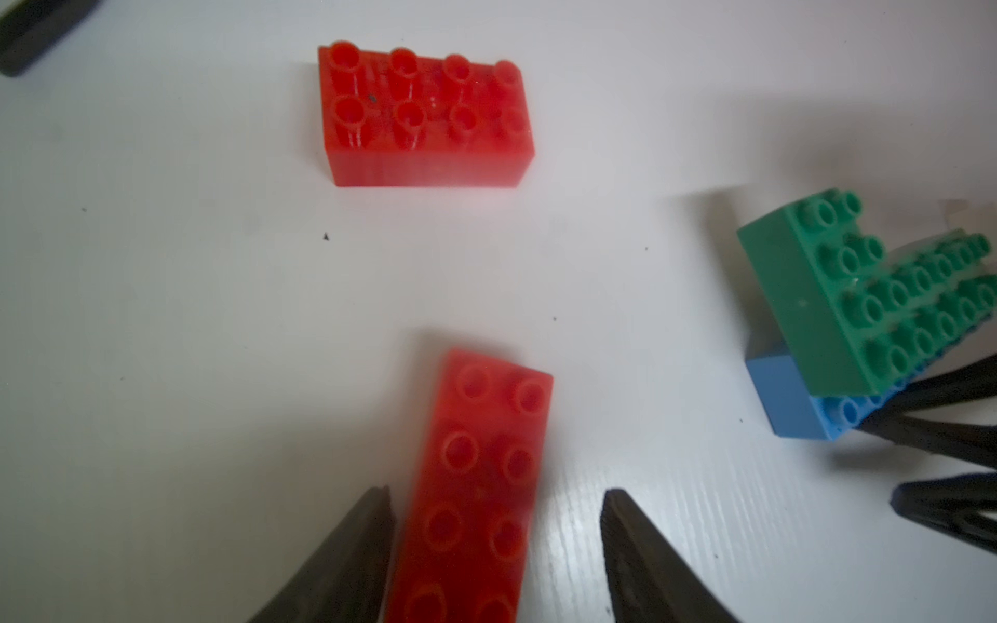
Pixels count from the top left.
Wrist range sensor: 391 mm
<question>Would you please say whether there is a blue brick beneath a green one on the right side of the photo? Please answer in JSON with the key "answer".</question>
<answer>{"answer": "yes"}</answer>
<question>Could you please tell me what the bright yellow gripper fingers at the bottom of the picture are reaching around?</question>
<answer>The fingers are black, around a red brick.</answer>
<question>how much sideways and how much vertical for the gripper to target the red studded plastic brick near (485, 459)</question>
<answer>0.3 cm to the left; 1.7 cm up</answer>
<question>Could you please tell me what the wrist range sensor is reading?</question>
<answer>The wrist range sensor is reading 391 mm.</answer>
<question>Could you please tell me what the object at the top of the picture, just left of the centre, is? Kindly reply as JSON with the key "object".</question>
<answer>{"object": "red toy building brick"}</answer>
